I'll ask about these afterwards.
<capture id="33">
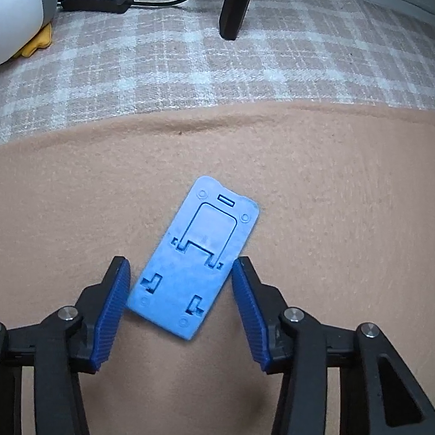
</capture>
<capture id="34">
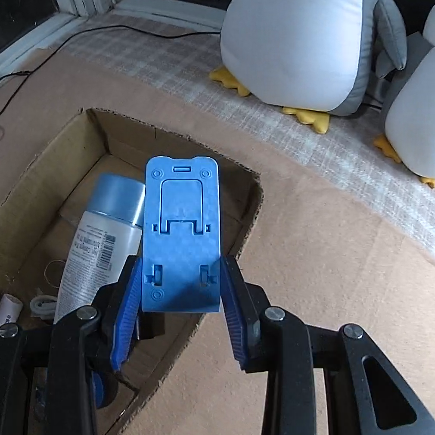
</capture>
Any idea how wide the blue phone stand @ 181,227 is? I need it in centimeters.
3.6
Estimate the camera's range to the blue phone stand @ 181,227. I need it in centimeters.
12.2
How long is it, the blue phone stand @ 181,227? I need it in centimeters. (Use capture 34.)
7.3
